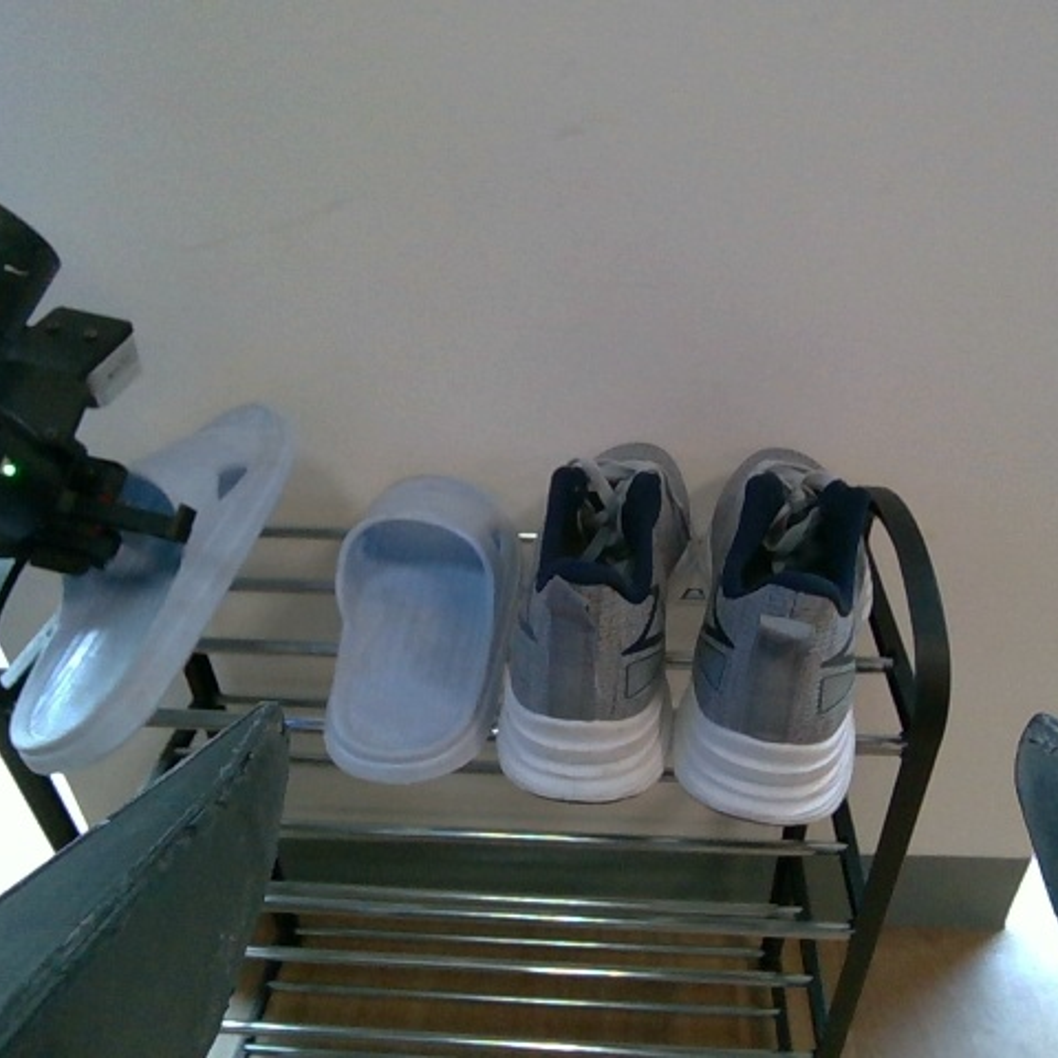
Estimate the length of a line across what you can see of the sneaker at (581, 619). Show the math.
Actual span ≈ 6.9 cm
Endpoints: (520, 612), (665, 629)
Span in the image = √((665 − 520)² + (629 − 612)²) = 146 px
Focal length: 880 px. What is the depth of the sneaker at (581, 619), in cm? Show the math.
Distance = focal length × actual span / span in the image = 880 × 6.9 / 146 = 41.6 cm
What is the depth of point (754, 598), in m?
0.36
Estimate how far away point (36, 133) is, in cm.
49.2
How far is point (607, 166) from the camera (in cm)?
48.2
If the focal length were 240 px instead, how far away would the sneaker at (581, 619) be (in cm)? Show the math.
Distance = focal length × actual span / span in the image = 240 × 6.9 / 146 = 11.3 cm
